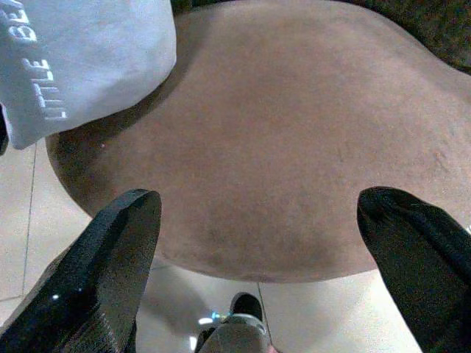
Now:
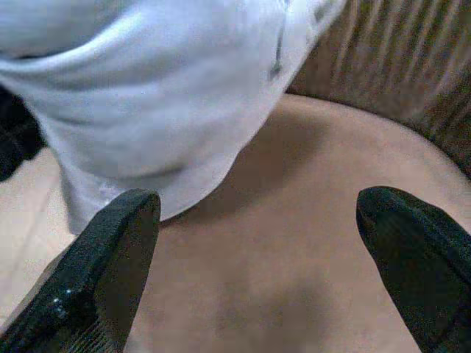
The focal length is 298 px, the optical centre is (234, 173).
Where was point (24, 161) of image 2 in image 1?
out of view
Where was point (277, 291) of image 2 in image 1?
[255, 170]
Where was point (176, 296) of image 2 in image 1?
[168, 202]
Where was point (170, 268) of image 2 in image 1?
[155, 181]
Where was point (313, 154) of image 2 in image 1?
[261, 48]
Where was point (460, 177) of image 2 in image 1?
[404, 33]
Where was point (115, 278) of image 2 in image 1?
on the gripper
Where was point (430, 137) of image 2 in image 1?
[370, 4]
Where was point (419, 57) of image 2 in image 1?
out of view
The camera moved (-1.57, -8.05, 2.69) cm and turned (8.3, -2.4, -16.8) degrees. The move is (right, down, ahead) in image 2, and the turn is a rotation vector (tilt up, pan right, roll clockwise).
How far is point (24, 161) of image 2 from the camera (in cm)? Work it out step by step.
Same point in image 1: out of view, so can't triangulate
Depth by eye ≈ 89.5 cm
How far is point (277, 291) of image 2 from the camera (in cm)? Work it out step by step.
Same point in image 1: (255, 170)
Lens distortion: small
Without the rotation = (255, 170) rotated by (-8.3, 2.4, 16.8) degrees = (261, 221)
Disparity in y = 221 − 291 = -70 px
Pixels from centre = 221 − 173 = 48 px
Depth = (focal length × move down − pixels from centre × move ahead) / disparity = (298 × (-8.05) − 48 × 2.69) / (-70) = (-2398.9 − 129.12) / (-70) = -2528.02 / (-70) = 36.1 cm
